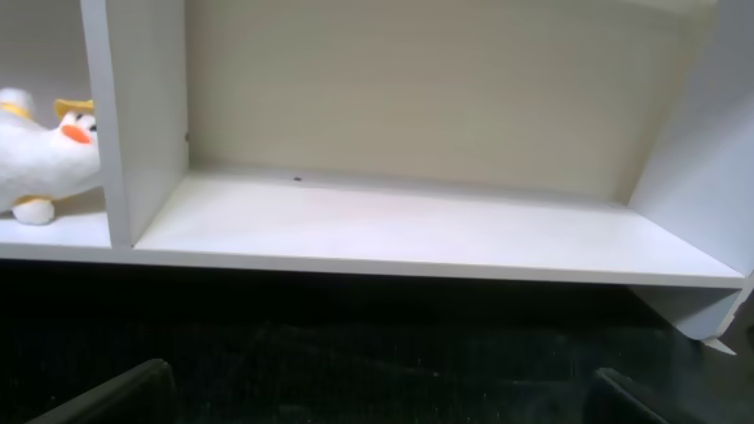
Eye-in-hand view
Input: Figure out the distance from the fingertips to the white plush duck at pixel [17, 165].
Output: ~32.4 centimeters
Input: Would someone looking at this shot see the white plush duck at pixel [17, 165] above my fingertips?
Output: yes
